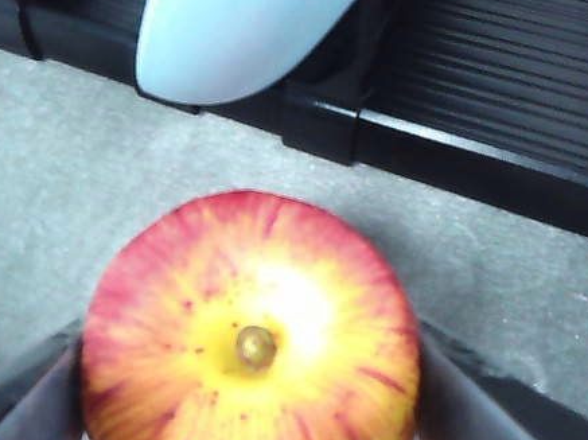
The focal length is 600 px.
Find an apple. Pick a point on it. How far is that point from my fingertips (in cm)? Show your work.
Where the fingertips would meet: pixel (251, 330), depth ≈ 13.4 cm
Apple: pixel (250, 357), depth ≈ 10.5 cm
Ahead = object depth − fingertip depth = 10.5 − 13.4 = -2.9 cm
Right of the fingertips ≈ 0.0 cm
Down from the fingertips ≈ -0.1 cm
Straight-line distance = √(ahead² + right² + down²) = √((-2.9)² + 0.0² + (-0.1)²) = 2.9 cm
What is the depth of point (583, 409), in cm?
15.1
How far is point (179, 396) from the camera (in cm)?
10.2
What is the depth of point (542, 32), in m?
0.193
